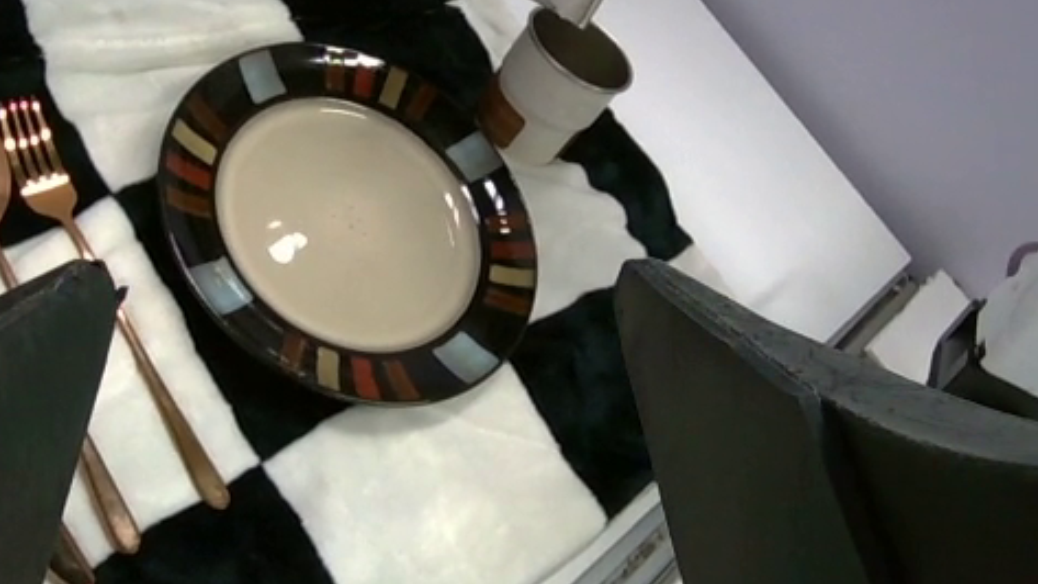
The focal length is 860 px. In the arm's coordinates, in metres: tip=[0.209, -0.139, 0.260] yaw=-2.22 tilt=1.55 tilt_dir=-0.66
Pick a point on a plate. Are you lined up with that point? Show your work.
Plate: pixel (347, 225)
Spot straight below the gripper: (88, 582)
Offset right in the picture ≈ 0.099 m
Offset up in the picture ≈ 0.193 m
Picture right, in the arm's axes = (cos(yaw), sin(yaw)) = (cos(-2.22), sin(-2.22)) = (-0.605, -0.797)
Picture up, in the arm's axes = (-sin(yaw), cos(yaw)) = (0.797, -0.605)
Move = offset right × picture right + offset up × picture up = 0.099 × (-0.605, -0.797) + 0.193 × (0.797, -0.605) = (0.094, -0.196) m
Target = tip + move = (0.209, -0.139) + (0.094, -0.196) = (0.303, -0.335) m
Distance to move = √(0.094² + (-0.196)²) = 0.217 m
Lined up (within 0.02 m)? 0.217 ≥ 0.02, so no
